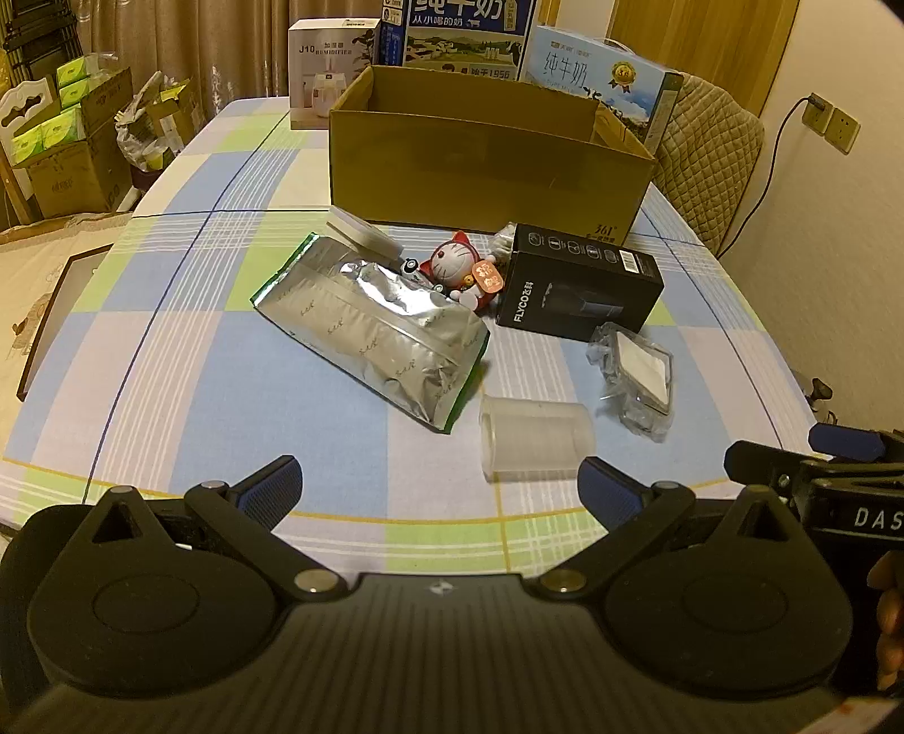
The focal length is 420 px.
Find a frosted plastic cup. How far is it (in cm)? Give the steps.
Location: (529, 439)
Edges: (536, 401), (538, 478)
Size in the image = √((538 - 536)² + (478 - 401)²) = 77 px
Real size ≈ 5.3 cm
Depth = focal length · real size / size in the image = 420 · 5.3 / 77 = 28.9 cm
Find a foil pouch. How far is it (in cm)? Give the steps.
Location: (396, 335)
Edges: (345, 372), (406, 278)
Size in the image = √((406 - 345)² + (372 - 278)²) = 112 px
Real size ≈ 7.9 cm
Depth = focal length · real size / size in the image = 420 · 7.9 / 112 = 29.6 cm
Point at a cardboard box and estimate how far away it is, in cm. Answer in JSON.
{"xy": [453, 151], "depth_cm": 36.7}
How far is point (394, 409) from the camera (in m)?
0.292
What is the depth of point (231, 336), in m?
0.314
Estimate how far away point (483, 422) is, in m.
0.279
